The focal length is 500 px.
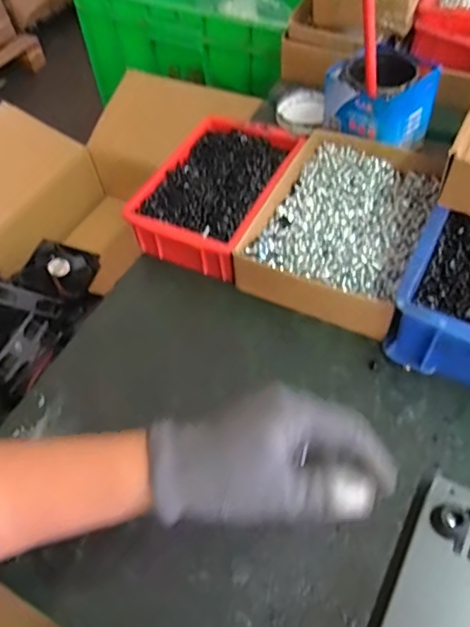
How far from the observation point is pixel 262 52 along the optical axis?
854 millimetres

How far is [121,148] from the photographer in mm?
902

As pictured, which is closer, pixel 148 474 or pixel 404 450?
pixel 148 474

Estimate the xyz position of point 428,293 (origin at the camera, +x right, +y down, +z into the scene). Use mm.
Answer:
(168, -17, 432)

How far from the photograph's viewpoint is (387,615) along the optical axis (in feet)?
1.08

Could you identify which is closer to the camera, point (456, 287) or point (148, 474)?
point (148, 474)

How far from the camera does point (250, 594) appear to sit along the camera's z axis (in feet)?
1.17

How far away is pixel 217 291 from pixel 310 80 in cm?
41.6

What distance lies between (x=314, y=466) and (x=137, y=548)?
17.4cm

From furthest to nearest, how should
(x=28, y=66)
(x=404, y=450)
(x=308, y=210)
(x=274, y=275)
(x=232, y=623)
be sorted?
1. (x=28, y=66)
2. (x=308, y=210)
3. (x=274, y=275)
4. (x=404, y=450)
5. (x=232, y=623)

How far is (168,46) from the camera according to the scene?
0.92m

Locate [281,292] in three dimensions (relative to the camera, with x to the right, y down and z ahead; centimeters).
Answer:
(4.6, -2.0, 48.5)

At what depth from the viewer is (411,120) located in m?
0.57

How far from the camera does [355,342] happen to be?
467 millimetres

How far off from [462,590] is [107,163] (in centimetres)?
82.5

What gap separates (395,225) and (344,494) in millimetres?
326

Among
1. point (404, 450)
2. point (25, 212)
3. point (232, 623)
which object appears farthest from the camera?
point (25, 212)

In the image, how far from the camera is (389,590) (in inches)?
13.46

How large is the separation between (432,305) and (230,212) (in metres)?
0.21

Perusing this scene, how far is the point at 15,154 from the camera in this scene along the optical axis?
79.9 centimetres

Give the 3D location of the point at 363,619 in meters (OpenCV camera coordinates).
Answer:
(0.088, 0.211, 0.343)

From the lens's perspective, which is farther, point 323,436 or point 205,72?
point 205,72

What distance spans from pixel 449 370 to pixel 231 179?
29.0 centimetres
